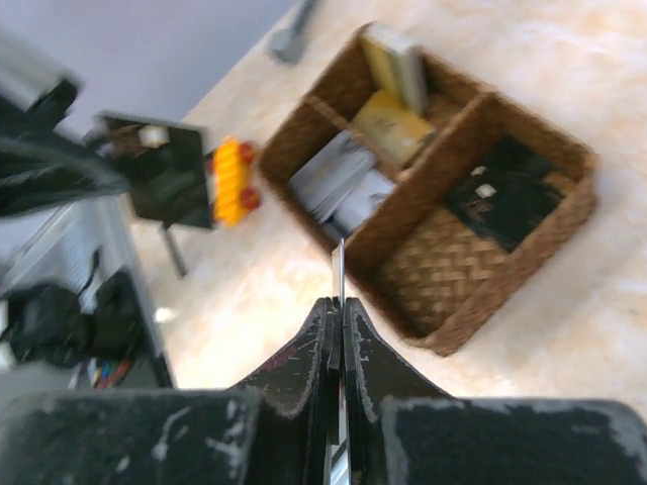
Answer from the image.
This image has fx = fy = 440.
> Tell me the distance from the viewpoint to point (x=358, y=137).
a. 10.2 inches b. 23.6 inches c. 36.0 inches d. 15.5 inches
d
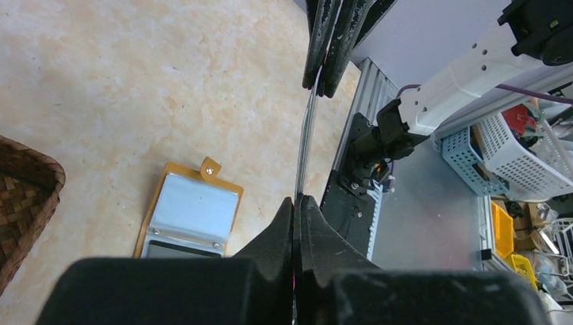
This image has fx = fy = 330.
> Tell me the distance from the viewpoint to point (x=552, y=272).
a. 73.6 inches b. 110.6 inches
b
